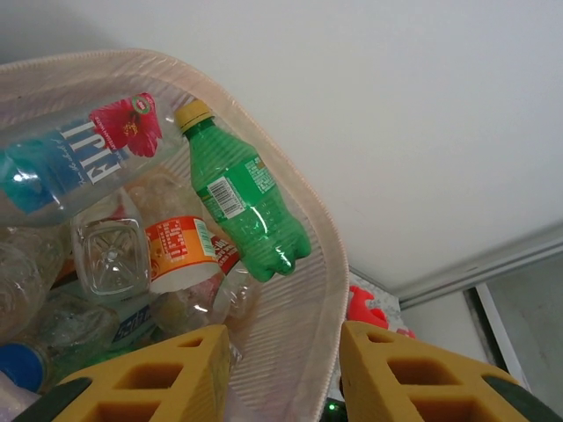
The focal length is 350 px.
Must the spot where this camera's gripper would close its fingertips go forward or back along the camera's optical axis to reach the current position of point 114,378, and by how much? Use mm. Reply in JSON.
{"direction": "back", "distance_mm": 30}

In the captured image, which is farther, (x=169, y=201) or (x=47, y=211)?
(x=169, y=201)

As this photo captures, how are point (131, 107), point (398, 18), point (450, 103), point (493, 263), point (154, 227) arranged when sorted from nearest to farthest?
point (131, 107)
point (154, 227)
point (398, 18)
point (450, 103)
point (493, 263)

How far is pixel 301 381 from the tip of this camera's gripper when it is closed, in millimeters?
162

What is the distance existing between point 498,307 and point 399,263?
267mm

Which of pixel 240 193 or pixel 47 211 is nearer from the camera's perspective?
pixel 47 211

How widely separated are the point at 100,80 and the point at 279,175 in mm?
158

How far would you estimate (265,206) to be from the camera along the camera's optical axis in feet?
0.91

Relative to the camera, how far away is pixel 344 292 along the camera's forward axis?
272mm

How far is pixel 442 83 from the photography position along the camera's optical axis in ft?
1.79

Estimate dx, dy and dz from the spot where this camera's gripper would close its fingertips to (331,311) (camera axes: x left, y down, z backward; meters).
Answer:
(-0.039, 0.041, -0.169)

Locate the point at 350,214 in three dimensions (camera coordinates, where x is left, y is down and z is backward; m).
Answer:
(-0.166, 0.007, -0.789)

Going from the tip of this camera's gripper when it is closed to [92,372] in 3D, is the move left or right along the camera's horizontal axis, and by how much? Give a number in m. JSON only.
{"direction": "left", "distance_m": 0.038}

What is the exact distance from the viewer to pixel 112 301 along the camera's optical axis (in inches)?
9.01

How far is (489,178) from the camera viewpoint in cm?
70.6

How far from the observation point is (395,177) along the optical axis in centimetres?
70.1

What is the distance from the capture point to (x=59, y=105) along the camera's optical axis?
0.669 ft

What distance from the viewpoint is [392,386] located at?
6.0 centimetres

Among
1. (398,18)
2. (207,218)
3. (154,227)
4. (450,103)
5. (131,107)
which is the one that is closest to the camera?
(131,107)

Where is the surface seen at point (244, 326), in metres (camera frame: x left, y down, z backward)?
(0.028, 0.100, -0.300)

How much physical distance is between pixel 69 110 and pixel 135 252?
9.6 cm

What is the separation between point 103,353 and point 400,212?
70.0cm

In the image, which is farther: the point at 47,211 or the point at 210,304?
the point at 210,304

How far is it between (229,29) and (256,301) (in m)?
0.38

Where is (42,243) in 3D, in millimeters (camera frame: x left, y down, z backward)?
(148, 21, -216)

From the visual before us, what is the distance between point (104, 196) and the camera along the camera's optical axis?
0.696ft

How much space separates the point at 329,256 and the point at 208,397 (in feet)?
0.78
